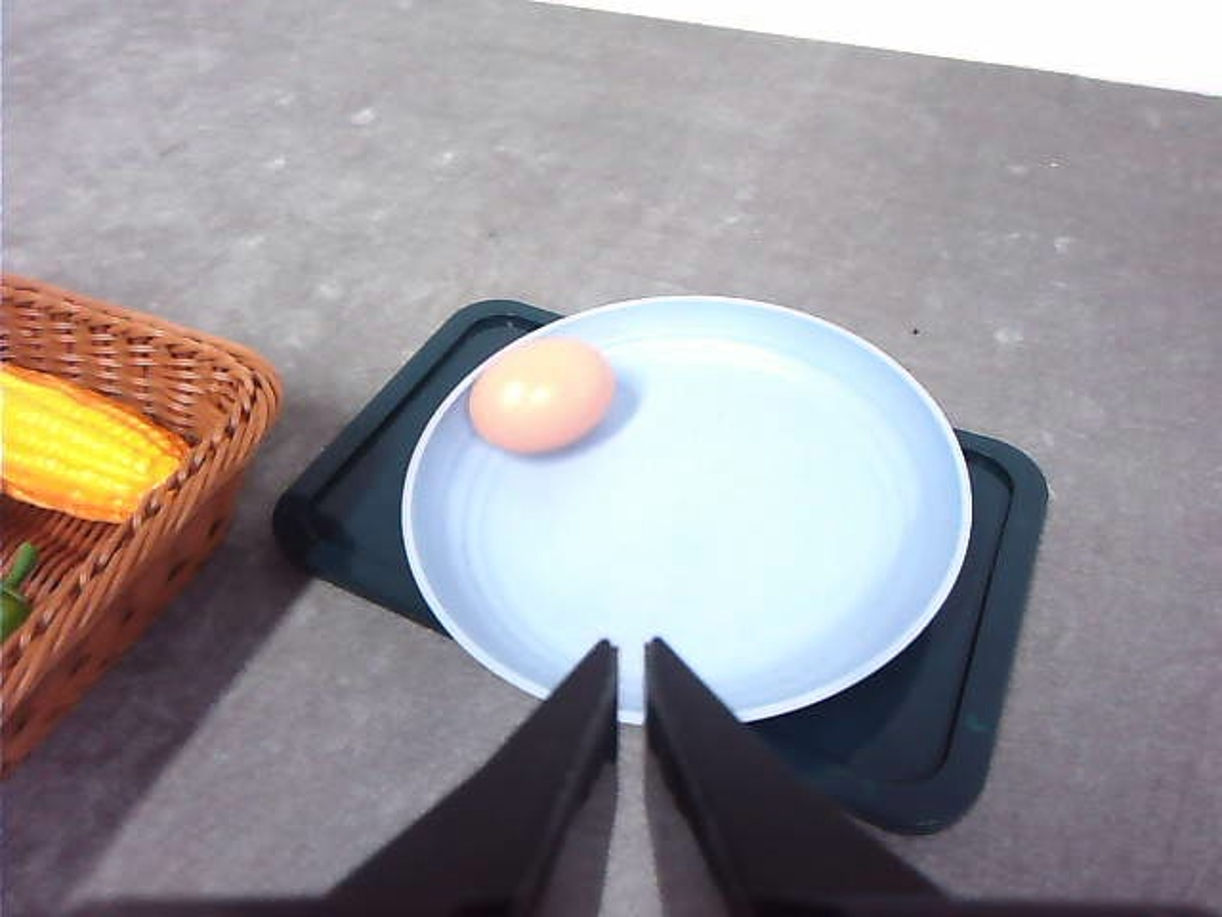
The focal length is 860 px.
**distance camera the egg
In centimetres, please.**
The camera's distance to the egg comes out to 31.7cm.

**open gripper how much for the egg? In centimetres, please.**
The estimated width of the egg is 5.9cm.

